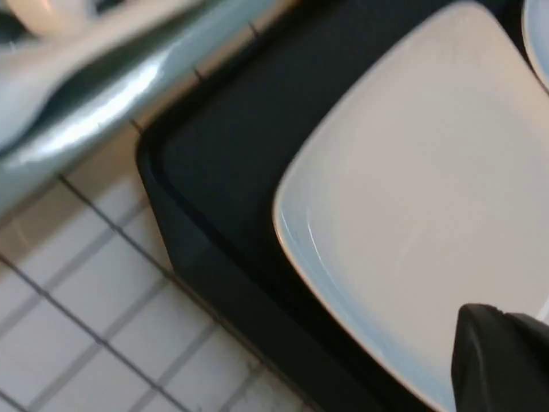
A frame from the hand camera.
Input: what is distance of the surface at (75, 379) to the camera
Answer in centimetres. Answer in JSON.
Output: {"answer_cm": 26.8}
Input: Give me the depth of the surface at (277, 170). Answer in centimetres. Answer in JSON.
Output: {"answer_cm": 31.3}
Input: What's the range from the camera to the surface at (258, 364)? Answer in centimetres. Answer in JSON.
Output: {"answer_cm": 30.5}
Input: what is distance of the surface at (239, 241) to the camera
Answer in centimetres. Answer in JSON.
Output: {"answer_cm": 30.0}
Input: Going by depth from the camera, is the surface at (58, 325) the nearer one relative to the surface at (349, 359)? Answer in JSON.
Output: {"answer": true}
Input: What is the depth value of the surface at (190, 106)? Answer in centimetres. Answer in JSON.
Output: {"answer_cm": 29.0}
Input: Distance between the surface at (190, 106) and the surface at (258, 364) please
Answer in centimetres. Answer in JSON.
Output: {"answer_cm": 15.4}
